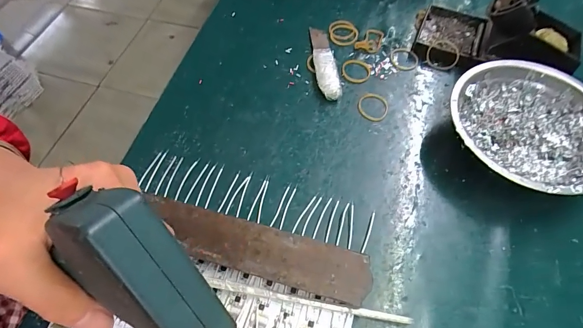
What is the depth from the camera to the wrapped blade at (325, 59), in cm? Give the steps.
Opposite edges: (316, 28), (332, 100)
Physical size parallel to the image plane ≈ 7.4 cm
Size in the image = √((332 - 316)² + (100 - 28)²) = 74 px
Focal length ≈ 340 px
Depth = focal length · physical size / size in the image = 340 · 7.4 / 74 = 34.0 cm
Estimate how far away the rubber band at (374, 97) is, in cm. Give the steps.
Opposite edges: (357, 106), (388, 106)
Physical size parallel to the image plane ≈ 2.9 cm
Size in the image = 388 - 357 = 31 px
Depth = focal length · physical size / size in the image = 340 · 2.9 / 31 = 31.8 cm
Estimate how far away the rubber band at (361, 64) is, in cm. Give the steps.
Opposite edges: (341, 71), (371, 71)
Physical size parallel to the image plane ≈ 3.0 cm
Size in the image = 371 - 341 = 30 px
Depth = focal length · physical size / size in the image = 340 · 3.0 / 30 = 34.0 cm
